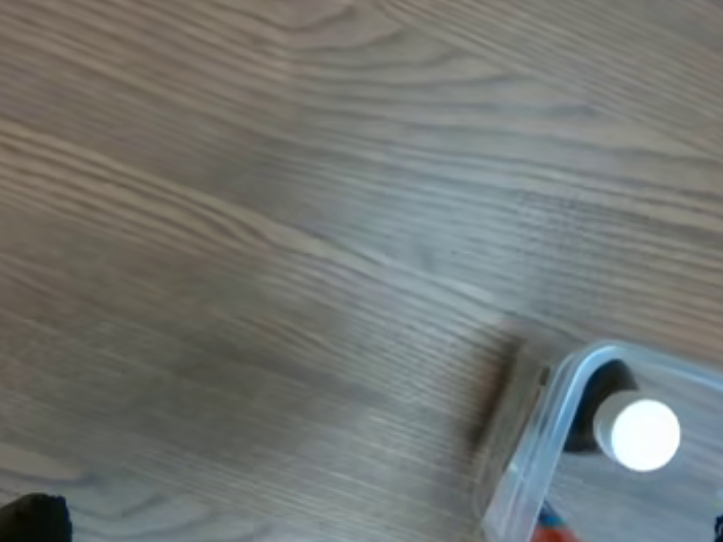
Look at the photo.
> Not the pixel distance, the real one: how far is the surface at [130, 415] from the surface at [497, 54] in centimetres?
approximately 28.0 cm
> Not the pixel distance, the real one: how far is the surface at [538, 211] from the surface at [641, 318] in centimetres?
approximately 8.8 cm
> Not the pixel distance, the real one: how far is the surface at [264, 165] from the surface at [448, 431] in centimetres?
approximately 17.8 cm
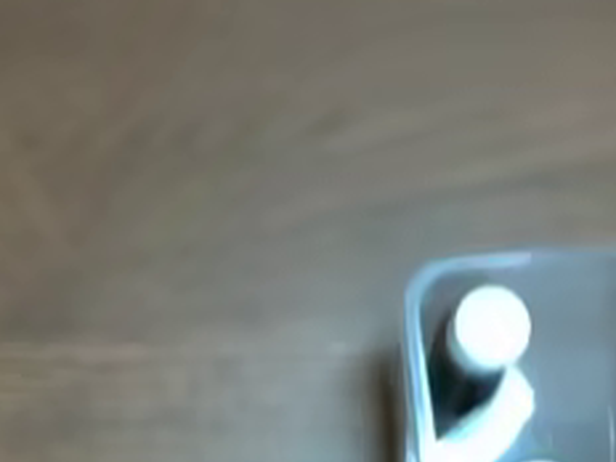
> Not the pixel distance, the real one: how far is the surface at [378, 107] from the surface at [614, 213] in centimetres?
approximately 14.1 cm
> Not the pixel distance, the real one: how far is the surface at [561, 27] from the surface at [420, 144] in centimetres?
approximately 11.5 cm
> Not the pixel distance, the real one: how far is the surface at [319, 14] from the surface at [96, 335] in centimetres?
approximately 22.4 cm
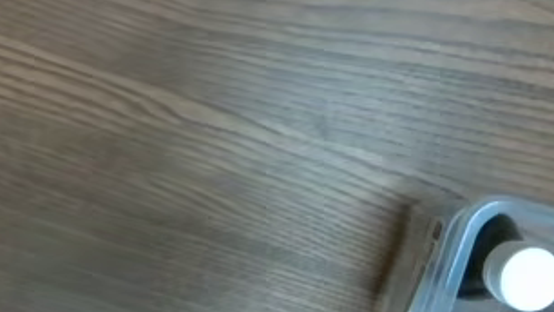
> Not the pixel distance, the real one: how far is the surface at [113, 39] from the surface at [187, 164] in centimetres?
approximately 8.5 cm
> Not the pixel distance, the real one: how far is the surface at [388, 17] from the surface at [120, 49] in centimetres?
approximately 16.3 cm
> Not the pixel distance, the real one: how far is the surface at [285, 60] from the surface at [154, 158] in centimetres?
approximately 9.8 cm
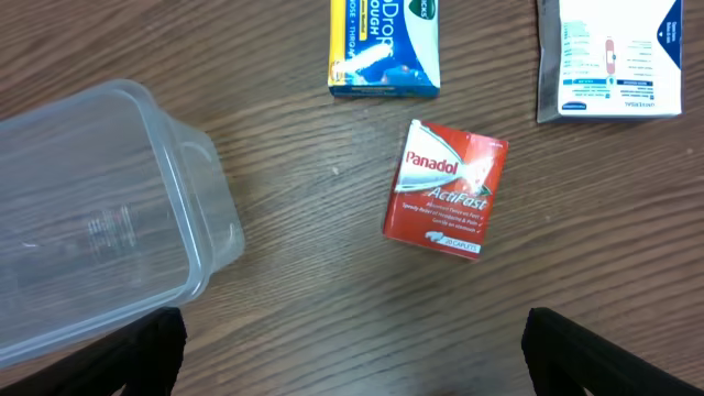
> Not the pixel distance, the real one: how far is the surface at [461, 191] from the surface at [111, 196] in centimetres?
approximately 28.7 cm
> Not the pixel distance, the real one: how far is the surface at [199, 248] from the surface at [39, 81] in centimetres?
approximately 26.0 cm
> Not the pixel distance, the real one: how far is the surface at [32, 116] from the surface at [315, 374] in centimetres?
approximately 26.1 cm
